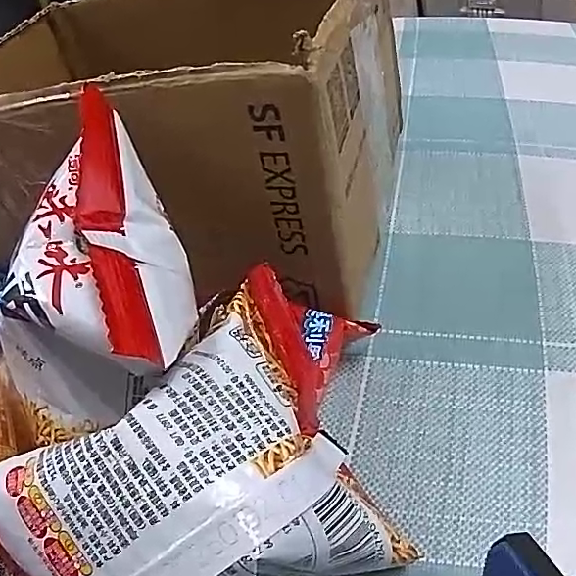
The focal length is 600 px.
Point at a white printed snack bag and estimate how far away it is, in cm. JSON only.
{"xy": [97, 297], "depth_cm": 12.5}
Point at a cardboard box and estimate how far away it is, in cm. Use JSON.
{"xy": [255, 84], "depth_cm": 14.6}
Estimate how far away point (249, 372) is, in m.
0.13
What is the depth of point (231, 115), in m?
0.15
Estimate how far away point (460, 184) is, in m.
0.26
